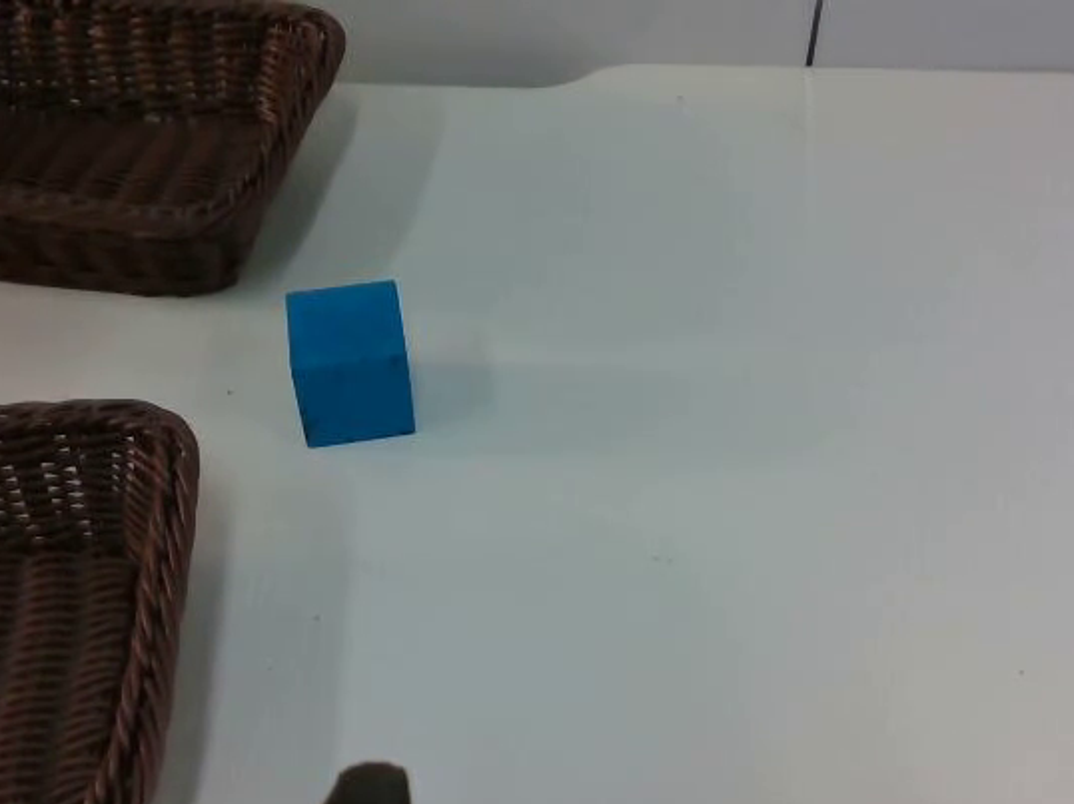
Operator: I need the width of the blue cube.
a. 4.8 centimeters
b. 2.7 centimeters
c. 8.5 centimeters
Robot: a
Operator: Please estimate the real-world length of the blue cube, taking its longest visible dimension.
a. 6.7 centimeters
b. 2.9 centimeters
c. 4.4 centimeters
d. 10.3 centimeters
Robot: a
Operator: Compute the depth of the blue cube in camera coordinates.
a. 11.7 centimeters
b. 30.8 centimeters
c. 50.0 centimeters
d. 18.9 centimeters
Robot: c
